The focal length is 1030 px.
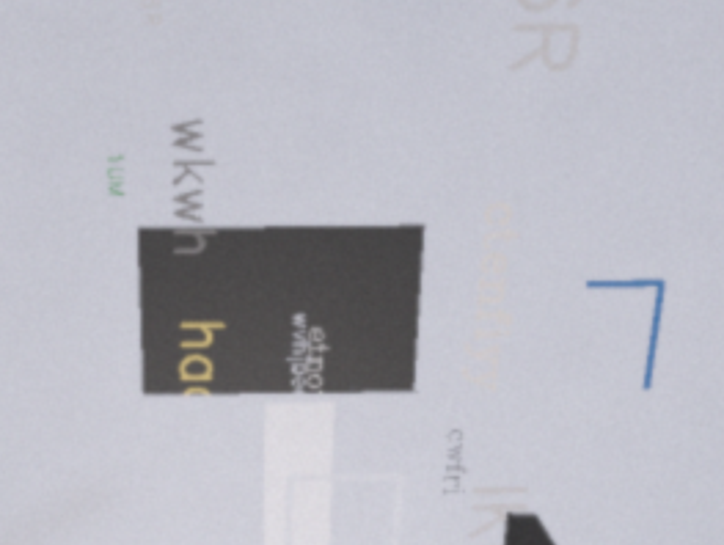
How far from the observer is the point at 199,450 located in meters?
0.199

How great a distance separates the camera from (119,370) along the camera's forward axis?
0.190 meters

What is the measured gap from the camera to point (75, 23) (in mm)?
164

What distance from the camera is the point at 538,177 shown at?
18.7 centimetres

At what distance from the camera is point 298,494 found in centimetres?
20.6

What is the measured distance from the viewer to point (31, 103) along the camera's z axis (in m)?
0.168

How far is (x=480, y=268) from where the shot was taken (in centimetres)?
19.2
